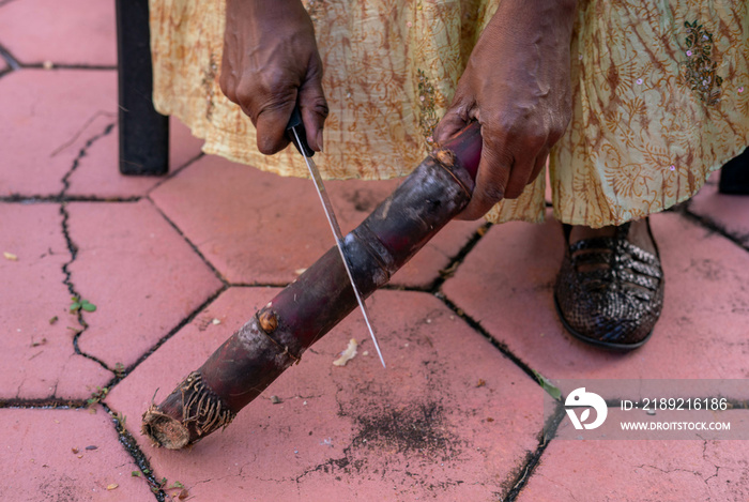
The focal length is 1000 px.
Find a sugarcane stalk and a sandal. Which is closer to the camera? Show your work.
Sugarcane stalk: at (319, 297), depth ~ 73.2 cm
Sandal: at (610, 290), depth ~ 88.2 cm
Compare the depths: 73.2 < 88.2
Closer: sugarcane stalk
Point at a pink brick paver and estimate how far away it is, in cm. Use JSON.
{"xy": [279, 221], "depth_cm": 102.2}
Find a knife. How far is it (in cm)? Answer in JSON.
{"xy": [326, 204], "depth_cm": 77.3}
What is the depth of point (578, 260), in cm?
91.1
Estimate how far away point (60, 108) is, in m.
1.185
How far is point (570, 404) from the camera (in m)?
0.837
